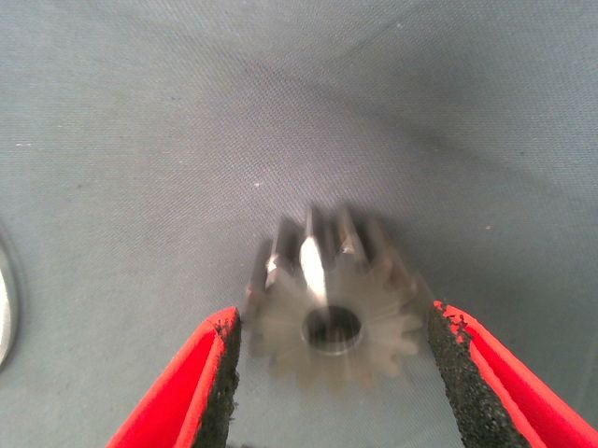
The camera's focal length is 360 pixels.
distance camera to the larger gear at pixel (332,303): 9 centimeters
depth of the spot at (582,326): 13 centimeters
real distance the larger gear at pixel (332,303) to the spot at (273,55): 7 centimeters
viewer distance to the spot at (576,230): 12 centimeters
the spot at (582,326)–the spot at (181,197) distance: 15 centimeters
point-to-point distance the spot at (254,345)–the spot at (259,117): 7 centimeters
